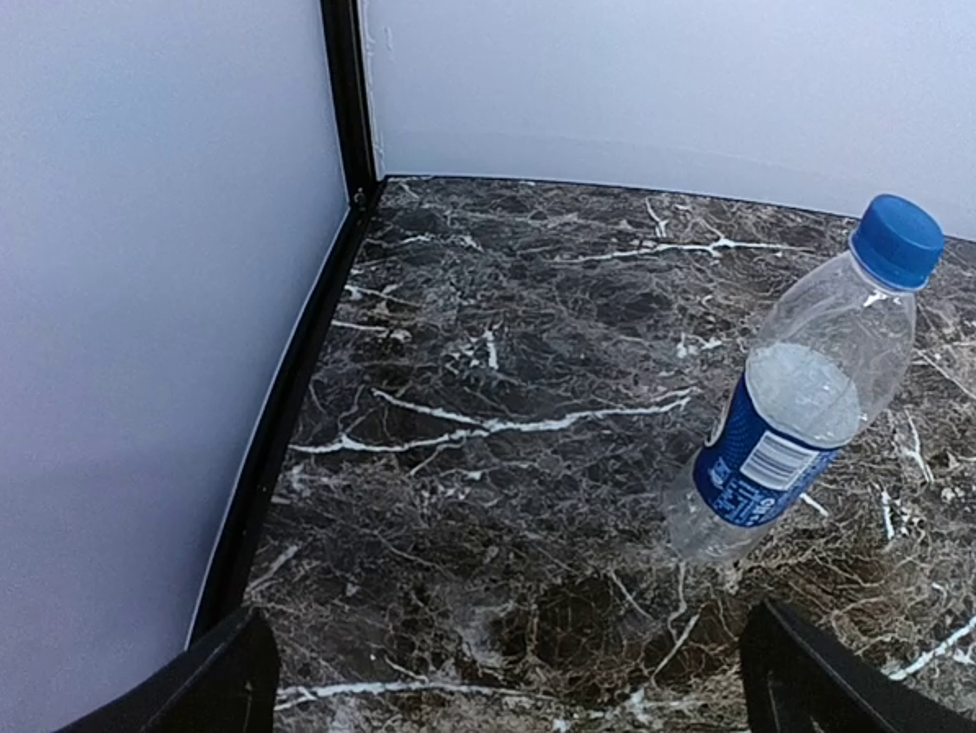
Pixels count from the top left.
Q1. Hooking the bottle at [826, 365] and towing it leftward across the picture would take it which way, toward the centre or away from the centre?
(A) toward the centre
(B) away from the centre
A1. (A)

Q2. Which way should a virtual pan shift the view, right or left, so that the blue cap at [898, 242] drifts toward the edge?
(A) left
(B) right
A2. (A)

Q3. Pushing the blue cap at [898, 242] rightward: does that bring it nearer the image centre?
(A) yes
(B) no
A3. (B)

